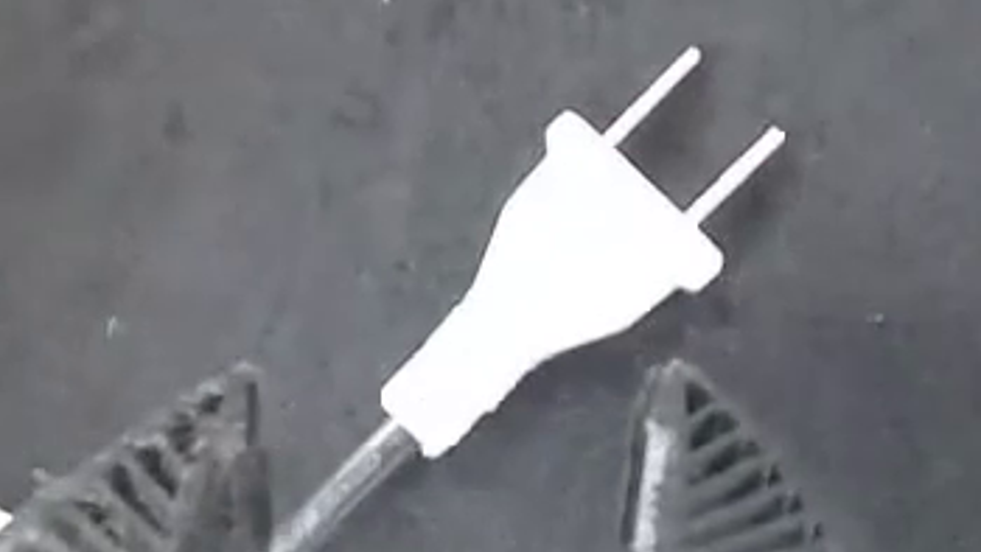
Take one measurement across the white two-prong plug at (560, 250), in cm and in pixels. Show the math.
Real size ≈ 2.1 cm
Edges: (508, 198), (633, 323)
Apparent size = sqrt((633 - 508)^2 + (323 - 198)^2) = 177 px
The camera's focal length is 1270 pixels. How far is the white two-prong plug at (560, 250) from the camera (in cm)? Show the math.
Depth = focal length * real size / apparent size = 1270 * 2.1 / 177 = 15.1 cm
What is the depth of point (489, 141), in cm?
15.3
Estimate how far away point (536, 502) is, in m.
0.153
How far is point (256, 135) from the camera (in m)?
0.158
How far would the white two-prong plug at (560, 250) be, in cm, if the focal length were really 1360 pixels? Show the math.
Depth = focal length * real size / apparent size = 1360 * 2.1 / 177 = 16.1 cm
